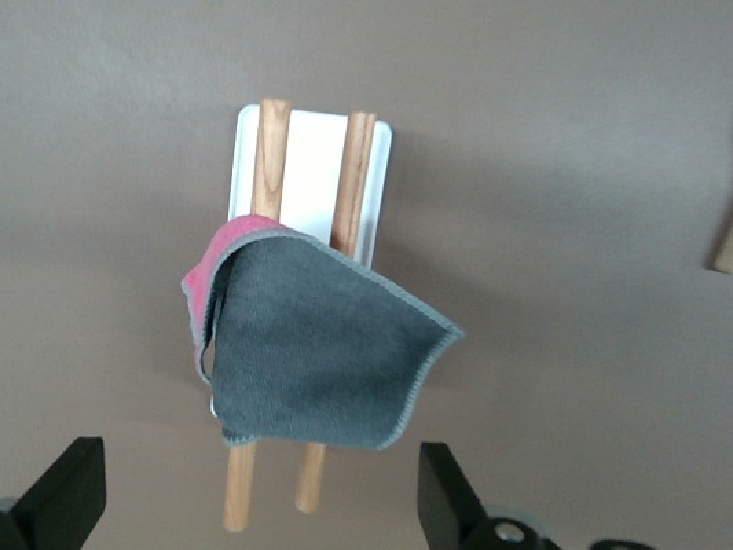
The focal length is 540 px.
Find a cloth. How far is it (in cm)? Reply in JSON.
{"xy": [327, 349], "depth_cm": 27.4}
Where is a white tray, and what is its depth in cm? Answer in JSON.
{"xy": [315, 140], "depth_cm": 36.2}
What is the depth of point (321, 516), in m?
0.451
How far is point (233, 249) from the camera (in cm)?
24.5
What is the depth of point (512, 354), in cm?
40.7
